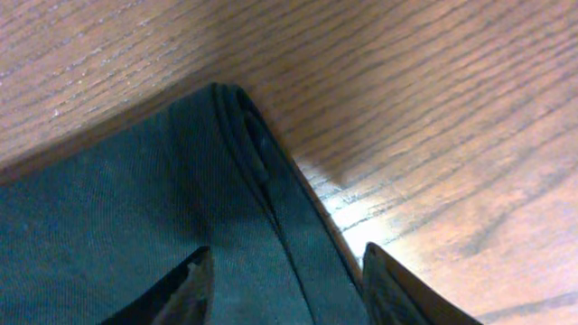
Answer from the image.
Question: The gripper needs to line up with the shirt near (109, 208); what side-to-side move does that take (cm)?
Answer: Roughly 6.7 cm left.

Question: How far does the hand have to reach forward to get level with the shirt near (109, 208) (cm)?
Answer: About 2.1 cm, forward only.

